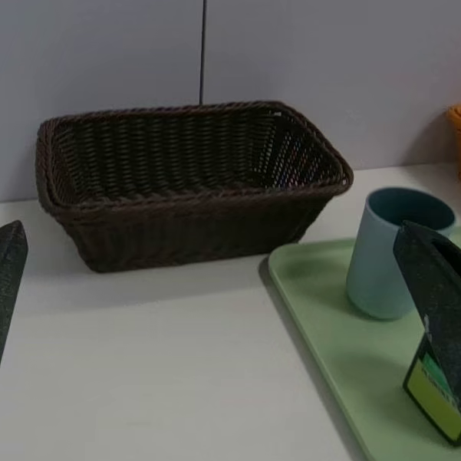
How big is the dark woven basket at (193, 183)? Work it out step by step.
Real size: about 28.7 cm
Edge pixels: (39, 198), (349, 167)
Size in pixels = sqrt((349 - 39)^2 + (198 - 167)^2) = 312 px
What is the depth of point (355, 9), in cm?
54.1
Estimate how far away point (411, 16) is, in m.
0.557
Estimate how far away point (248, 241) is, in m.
0.492
